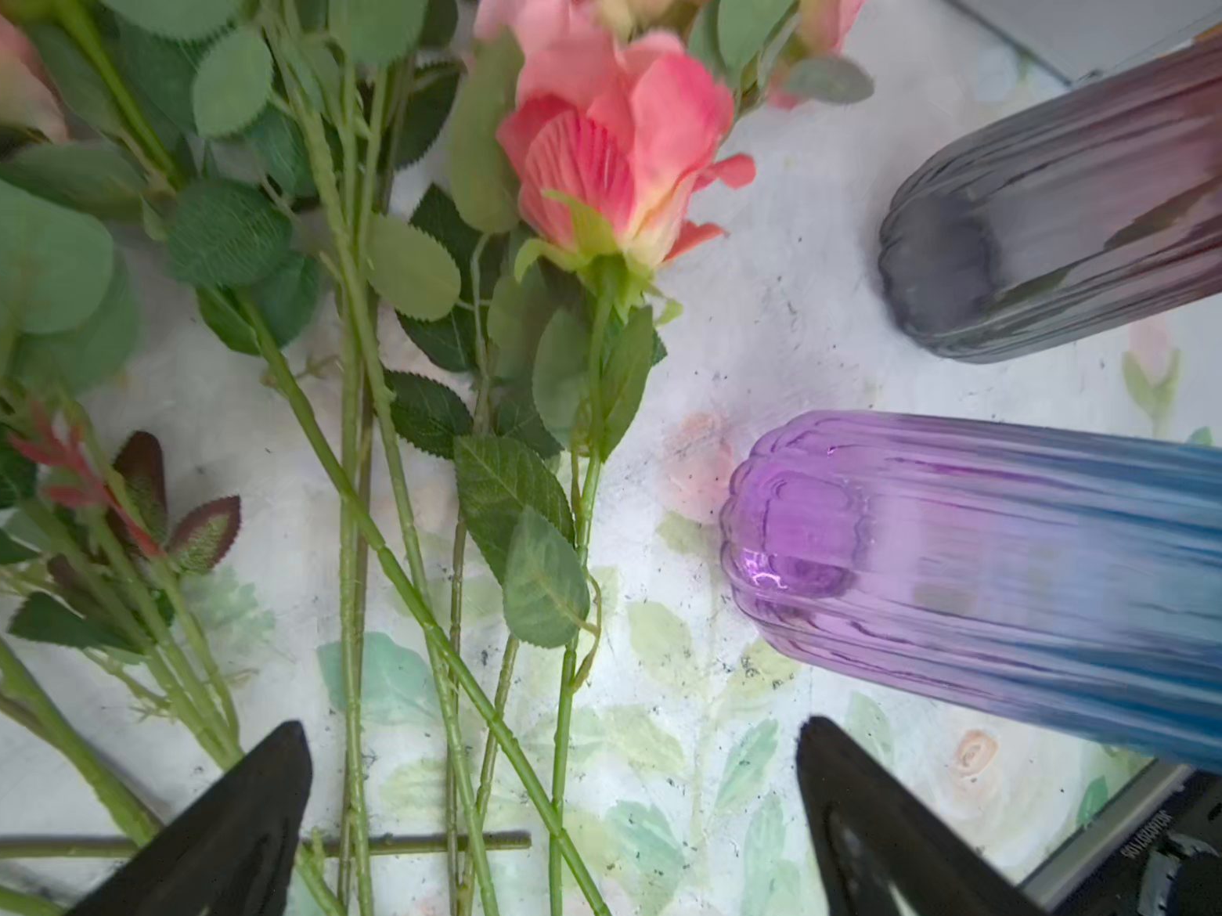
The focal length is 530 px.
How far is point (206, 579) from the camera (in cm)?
18.7
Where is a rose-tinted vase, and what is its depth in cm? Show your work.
Pixel: (1143, 193)
Edge pixels: (1083, 87), (1166, 309)
Apparent size = sqrt((1166 - 1083)^2 + (309 - 87)^2) = 237 px
Real size ≈ 8.7 cm
Depth = focal length * real size / apparent size = 530 * 8.7 / 237 = 19.5 cm
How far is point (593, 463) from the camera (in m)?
0.17
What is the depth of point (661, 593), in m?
0.24
